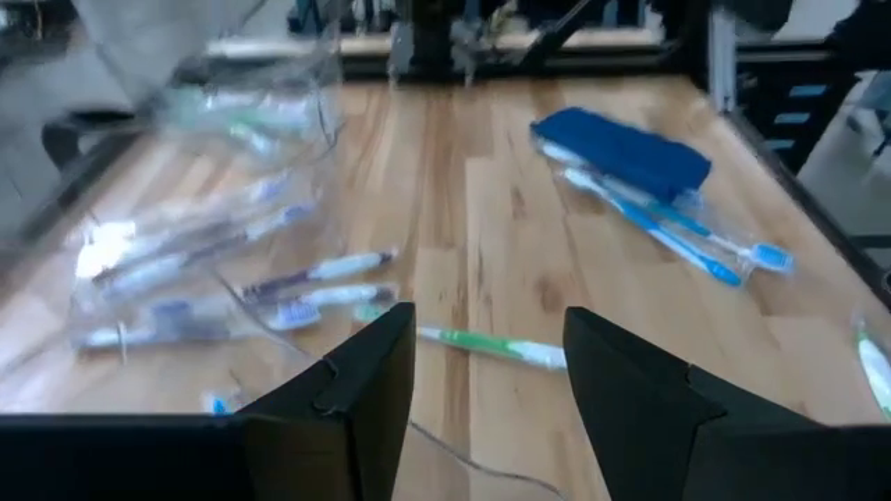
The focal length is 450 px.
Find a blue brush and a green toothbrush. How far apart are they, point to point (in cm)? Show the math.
Blue brush: pixel (577, 176), depth: about 45.4 cm
Green toothbrush: pixel (543, 355), depth: about 31.1 cm
Gap in the image plane: about 16.2 cm
Depth gap = 45.4 - 31.1 = 14.3 cm
Distance = sqrt(gap in the image plane^2 + depth gap^2) = sqrt(16.2^2 + 14.3^2) = 21.6 cm
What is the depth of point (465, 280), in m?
0.375
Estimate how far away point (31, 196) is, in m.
0.457
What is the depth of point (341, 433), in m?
0.059
